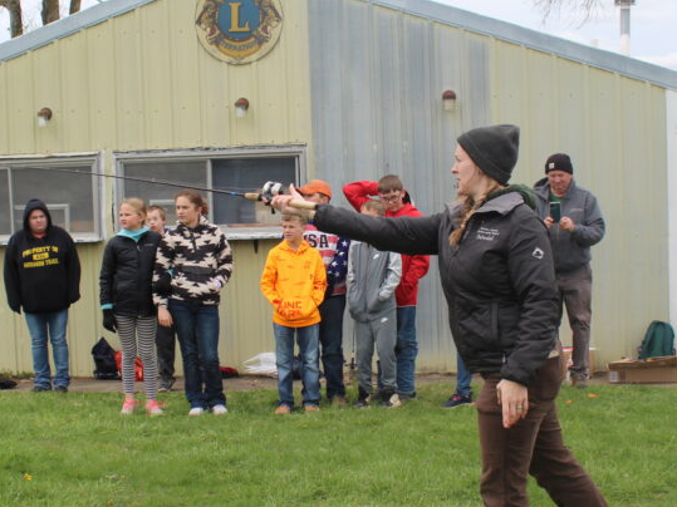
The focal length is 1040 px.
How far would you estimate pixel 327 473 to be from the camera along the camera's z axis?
5751 mm

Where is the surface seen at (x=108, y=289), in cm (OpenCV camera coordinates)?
(-178, 28, 804)

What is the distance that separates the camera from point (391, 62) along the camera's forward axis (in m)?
9.66

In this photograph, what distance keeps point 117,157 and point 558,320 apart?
22.7 ft

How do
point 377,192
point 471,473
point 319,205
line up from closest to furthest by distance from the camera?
point 319,205
point 471,473
point 377,192

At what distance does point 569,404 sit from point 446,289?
4019 millimetres

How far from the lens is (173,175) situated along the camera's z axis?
9899mm

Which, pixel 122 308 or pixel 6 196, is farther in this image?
pixel 6 196

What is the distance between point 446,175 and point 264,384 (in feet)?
8.37

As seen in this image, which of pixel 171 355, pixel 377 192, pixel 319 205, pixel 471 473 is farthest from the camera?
pixel 171 355

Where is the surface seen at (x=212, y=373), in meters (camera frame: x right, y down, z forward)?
(-0.94, 0.90, 7.75)

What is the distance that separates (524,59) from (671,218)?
198 cm

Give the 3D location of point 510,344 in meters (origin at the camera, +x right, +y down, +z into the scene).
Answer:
(0.61, 0.32, 3.73)

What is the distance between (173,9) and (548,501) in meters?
6.40

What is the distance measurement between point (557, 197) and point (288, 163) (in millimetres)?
2742

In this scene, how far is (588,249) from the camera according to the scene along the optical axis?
8.33 metres

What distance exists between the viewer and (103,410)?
7883 millimetres

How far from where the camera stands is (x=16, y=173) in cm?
1006

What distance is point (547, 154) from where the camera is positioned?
379 inches

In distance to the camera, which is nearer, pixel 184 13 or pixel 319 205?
pixel 319 205

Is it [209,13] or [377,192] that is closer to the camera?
[377,192]

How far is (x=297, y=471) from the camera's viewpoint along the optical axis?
5828mm

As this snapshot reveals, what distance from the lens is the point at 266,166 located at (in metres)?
9.83
